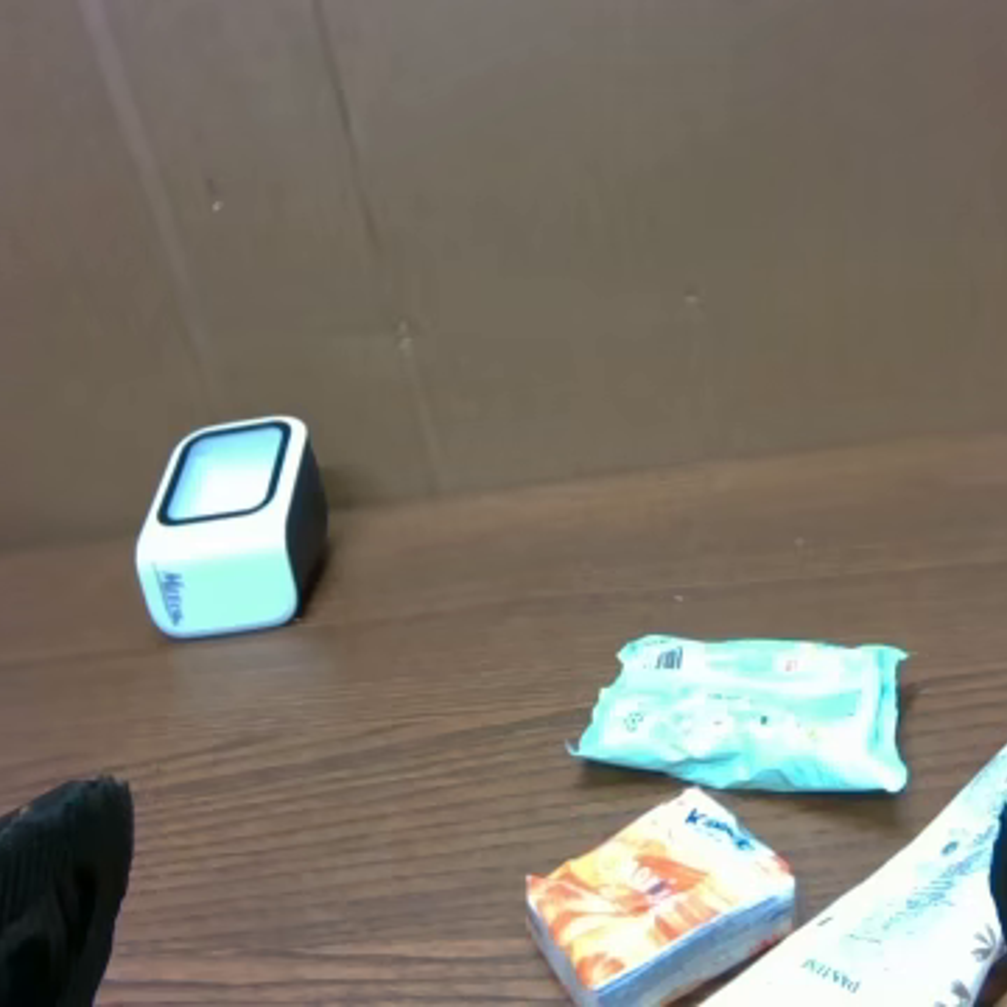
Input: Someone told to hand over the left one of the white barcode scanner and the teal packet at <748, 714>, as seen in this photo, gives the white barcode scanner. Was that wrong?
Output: No.
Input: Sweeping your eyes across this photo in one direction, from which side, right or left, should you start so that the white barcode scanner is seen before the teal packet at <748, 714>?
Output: Left.
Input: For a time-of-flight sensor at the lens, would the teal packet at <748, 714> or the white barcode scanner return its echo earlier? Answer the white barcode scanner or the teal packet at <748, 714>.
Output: The teal packet.
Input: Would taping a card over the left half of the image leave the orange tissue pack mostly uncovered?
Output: Yes.
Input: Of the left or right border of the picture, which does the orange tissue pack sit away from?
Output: Left.
